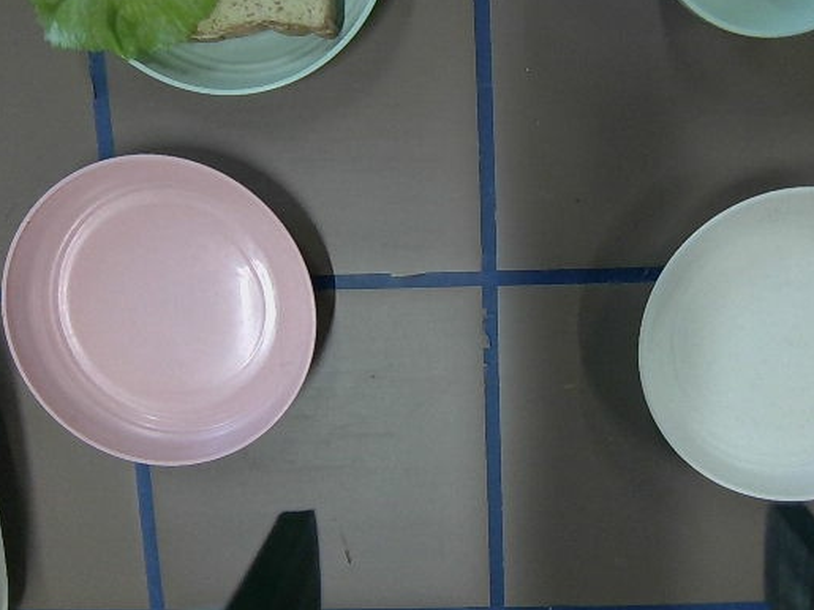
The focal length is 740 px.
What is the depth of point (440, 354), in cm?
50.0
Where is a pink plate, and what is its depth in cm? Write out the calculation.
Position in the image: (157, 296)
Endpoints: (44, 195), (273, 425)
Size in the image = √((273 - 44)² + (425 - 195)²) = 325 px
Actual size ≈ 20.5 cm
Depth = focal length · actual size / size in the image = 740 · 20.5 / 325 = 46.7 cm
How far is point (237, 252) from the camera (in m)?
0.485
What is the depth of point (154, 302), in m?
0.492
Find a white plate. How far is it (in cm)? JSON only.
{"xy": [800, 353], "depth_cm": 48.4}
